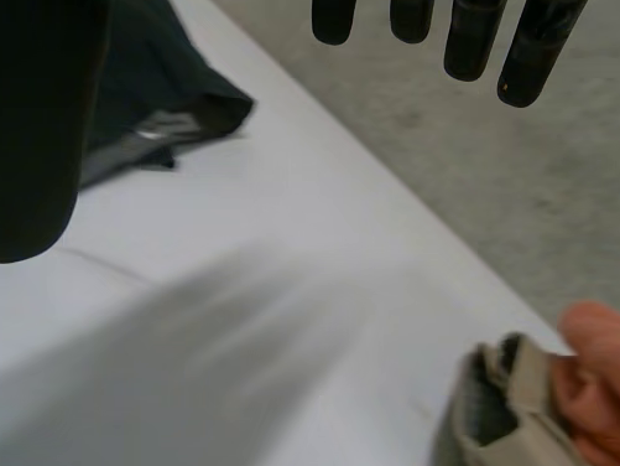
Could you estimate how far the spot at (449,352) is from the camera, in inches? 15.8 inches
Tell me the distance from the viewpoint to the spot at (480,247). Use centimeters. 66.3 centimeters
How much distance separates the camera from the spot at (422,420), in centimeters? 31.1 centimeters
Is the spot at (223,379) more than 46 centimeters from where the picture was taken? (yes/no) no
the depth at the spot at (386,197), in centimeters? 59.1 centimeters
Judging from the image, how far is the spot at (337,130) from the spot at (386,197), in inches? 5.3 inches
